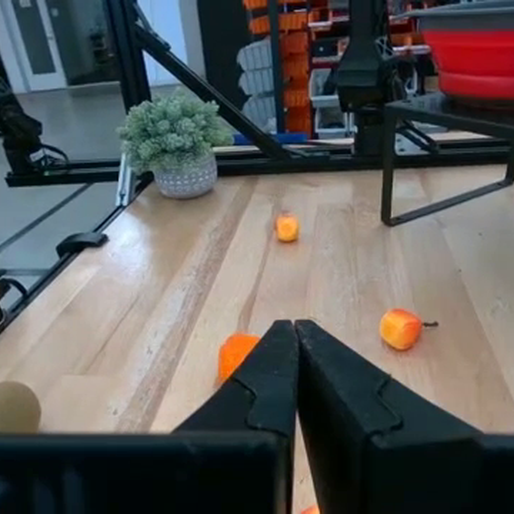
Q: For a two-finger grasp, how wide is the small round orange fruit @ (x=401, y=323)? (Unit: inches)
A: 1.1 inches
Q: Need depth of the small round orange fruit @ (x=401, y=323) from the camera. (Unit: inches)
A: 13.4 inches
